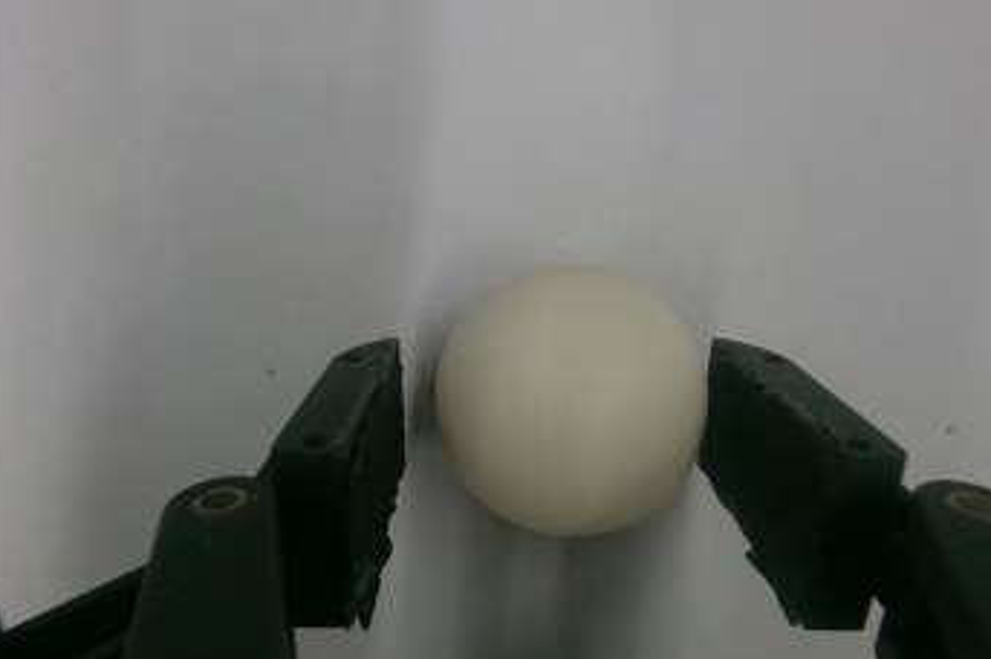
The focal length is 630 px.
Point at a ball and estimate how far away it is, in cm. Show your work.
Position in the image: (570, 400)
Opposite edges: (572, 267), (572, 536)
Size in pixels = 536 − 267 = 269 px
Physical size ≈ 3.9 cm
Depth = focal length × physical size / size in pixels = 630 × 3.9 / 269 = 9.1 cm
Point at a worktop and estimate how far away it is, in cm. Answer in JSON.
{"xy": [105, 174], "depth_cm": 12.5}
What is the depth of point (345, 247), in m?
0.123
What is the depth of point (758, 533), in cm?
8.1
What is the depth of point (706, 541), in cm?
12.1
